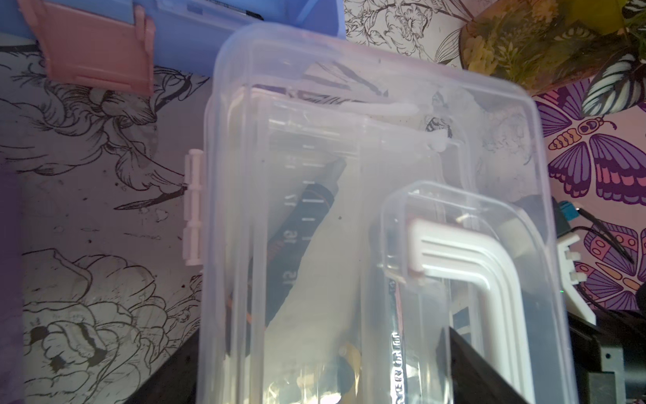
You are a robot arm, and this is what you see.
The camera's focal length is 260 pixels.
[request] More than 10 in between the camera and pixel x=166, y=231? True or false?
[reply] false
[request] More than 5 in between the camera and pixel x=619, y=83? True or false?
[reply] true
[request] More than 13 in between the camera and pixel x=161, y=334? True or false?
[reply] false
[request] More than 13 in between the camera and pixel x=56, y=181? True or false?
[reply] false
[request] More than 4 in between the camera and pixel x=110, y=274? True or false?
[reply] true
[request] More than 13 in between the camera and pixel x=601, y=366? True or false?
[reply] false
